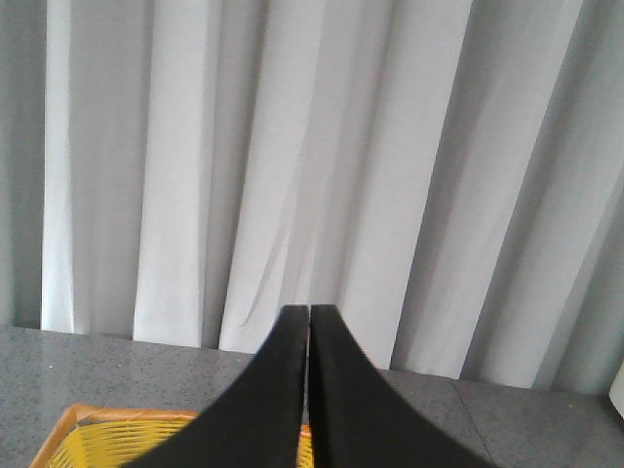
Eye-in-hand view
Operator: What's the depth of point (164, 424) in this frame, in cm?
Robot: I'd estimate 52 centimeters.
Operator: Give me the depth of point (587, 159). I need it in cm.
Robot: Depth: 69 centimeters.
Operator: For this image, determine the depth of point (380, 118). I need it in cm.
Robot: Its depth is about 66 centimeters.
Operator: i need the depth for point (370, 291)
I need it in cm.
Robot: Somewhere near 74 centimeters.
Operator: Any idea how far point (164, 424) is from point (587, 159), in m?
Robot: My estimate is 0.65 meters.
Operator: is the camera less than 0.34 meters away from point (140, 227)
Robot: no
